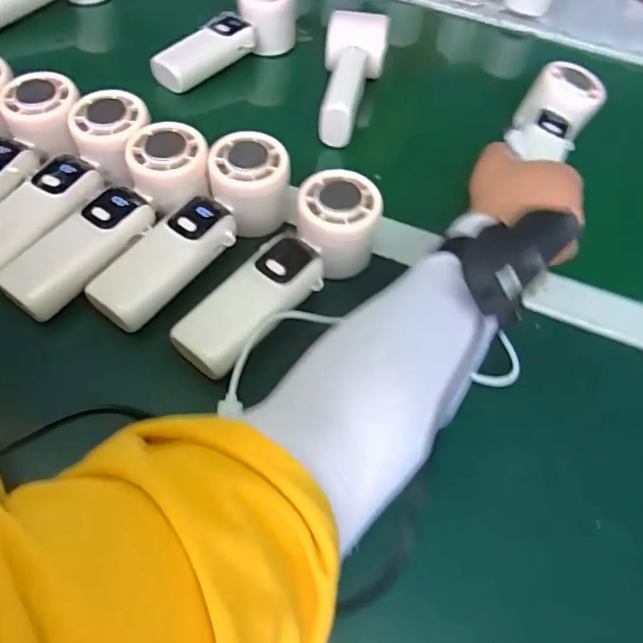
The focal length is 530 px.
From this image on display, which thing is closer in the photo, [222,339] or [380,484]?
[380,484]

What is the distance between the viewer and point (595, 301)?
1.296ft

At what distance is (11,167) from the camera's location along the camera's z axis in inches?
14.54

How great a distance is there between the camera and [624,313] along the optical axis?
0.390 metres

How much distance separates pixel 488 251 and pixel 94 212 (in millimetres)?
250

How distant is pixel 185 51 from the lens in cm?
50.7

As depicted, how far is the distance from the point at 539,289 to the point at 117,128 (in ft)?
1.069

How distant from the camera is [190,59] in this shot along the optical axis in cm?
50.5

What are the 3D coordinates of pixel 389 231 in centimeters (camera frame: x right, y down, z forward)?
(5.2, -6.9, 41.1)

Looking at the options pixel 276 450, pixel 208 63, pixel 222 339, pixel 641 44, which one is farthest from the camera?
pixel 641 44

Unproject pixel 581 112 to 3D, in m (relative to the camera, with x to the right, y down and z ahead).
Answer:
(0.222, -0.178, 0.466)

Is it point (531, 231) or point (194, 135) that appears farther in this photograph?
point (194, 135)

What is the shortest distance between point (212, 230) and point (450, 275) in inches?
6.12

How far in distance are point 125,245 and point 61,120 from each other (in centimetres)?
11.7

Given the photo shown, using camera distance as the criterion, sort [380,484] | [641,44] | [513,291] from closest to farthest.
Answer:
[380,484] → [513,291] → [641,44]

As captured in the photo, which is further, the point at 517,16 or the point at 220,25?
the point at 517,16

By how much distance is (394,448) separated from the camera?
0.233 m

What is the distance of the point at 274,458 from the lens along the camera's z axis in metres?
0.193

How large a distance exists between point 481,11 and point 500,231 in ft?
1.654

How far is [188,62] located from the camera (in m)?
0.504

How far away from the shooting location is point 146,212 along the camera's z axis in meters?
0.359

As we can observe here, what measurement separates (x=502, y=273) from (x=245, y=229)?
193 mm

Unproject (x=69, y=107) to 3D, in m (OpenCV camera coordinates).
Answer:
(-0.184, -0.156, 0.384)
